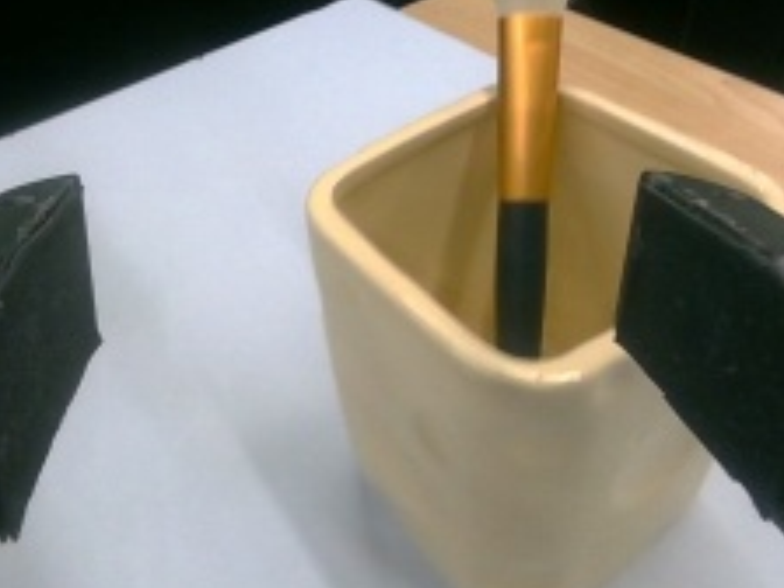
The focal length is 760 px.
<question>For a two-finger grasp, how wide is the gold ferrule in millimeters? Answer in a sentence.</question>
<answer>The gold ferrule has a width of 14 mm.</answer>
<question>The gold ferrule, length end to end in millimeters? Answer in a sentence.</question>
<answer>End to end, the gold ferrule spans about 46 mm.</answer>
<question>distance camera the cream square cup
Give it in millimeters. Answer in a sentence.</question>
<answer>The z-distance from the camera to the cream square cup is 147 mm.</answer>
